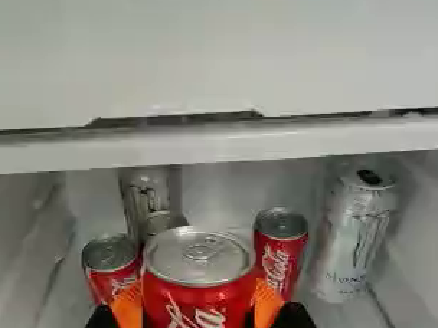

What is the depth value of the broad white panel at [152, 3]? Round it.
About 6 inches.
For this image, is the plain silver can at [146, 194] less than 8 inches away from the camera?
No.
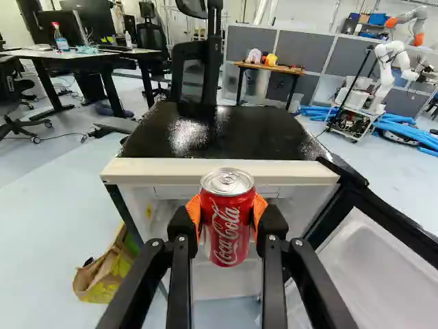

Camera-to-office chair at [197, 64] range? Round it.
About 27 inches.
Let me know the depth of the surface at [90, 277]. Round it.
About 25 inches.
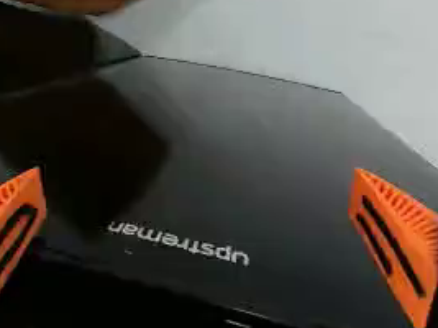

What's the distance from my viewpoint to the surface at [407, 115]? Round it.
About 36 inches.
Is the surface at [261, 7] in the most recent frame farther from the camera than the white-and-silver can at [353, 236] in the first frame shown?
Yes.
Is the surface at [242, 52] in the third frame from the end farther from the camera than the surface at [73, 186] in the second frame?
No.
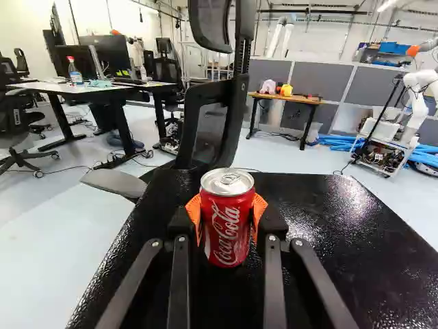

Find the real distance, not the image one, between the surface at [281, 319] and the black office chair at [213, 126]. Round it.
About 20 inches.
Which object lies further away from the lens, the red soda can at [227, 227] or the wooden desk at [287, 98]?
The wooden desk.
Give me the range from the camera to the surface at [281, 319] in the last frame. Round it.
About 3 inches.
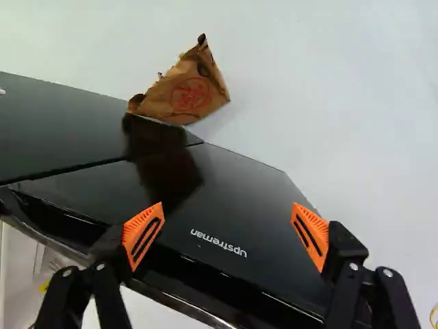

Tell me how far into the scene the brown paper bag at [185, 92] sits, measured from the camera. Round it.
About 28 inches.
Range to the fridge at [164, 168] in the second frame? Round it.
About 11 inches.
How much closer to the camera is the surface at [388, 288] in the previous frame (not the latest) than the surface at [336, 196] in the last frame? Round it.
27 inches.
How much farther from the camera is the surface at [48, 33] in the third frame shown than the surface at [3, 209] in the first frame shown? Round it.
13 inches.
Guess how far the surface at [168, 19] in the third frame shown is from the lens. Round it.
About 35 inches.
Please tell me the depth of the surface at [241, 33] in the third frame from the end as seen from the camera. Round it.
About 35 inches.
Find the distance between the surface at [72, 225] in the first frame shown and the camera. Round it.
About 19 inches.
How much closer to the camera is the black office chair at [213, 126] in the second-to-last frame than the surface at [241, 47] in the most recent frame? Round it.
11 inches.
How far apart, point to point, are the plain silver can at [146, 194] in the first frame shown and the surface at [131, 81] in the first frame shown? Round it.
About 10 inches.
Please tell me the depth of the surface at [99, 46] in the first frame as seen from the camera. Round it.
About 6 inches.
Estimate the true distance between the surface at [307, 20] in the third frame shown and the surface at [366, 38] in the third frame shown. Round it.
About 5 inches.
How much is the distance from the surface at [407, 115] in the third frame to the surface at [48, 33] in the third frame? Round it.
About 31 inches.
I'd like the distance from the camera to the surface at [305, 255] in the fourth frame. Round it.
About 4 inches.
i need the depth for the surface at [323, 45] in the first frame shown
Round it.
About 6 inches.
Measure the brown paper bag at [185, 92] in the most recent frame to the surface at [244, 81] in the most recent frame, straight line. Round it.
About 13 inches.
